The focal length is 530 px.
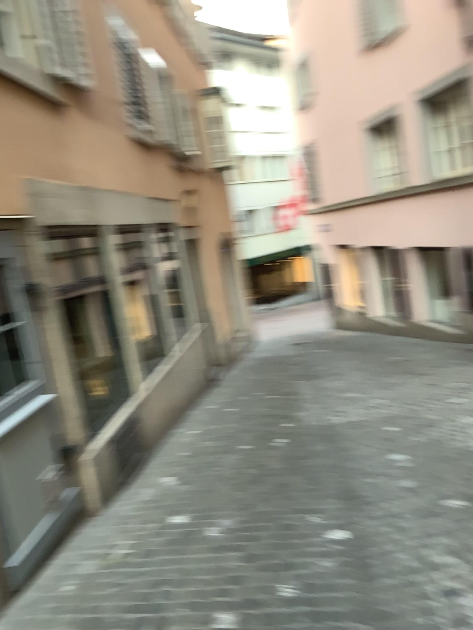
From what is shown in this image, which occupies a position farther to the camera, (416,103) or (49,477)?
(416,103)

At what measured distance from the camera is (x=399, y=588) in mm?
2477

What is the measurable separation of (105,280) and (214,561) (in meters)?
2.76

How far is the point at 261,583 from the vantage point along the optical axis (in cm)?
266

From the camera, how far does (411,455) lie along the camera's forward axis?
13.4ft

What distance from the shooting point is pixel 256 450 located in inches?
186

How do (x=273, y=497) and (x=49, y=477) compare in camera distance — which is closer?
(x=49, y=477)

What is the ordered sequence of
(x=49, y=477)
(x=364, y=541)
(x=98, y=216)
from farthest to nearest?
1. (x=98, y=216)
2. (x=49, y=477)
3. (x=364, y=541)

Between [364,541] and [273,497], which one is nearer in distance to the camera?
[364,541]

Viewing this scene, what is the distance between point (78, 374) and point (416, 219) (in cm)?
311

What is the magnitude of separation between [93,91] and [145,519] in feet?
12.4

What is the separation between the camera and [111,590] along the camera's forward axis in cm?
276

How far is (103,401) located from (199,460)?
3.28 ft

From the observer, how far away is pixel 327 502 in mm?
3506

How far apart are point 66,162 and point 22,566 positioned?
9.56 feet

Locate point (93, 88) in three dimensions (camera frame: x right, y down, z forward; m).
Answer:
(-1.34, -2.09, 4.90)

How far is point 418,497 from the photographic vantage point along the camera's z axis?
336 cm

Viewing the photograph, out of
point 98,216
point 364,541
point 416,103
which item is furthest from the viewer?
point 98,216

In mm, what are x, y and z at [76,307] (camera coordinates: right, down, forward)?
(-1275, -44, 4168)

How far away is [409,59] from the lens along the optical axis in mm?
3717

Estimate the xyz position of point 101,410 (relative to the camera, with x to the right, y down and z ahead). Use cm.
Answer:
(-113, 81, 438)

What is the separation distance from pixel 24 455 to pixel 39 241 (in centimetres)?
139

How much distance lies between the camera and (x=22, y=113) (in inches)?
141
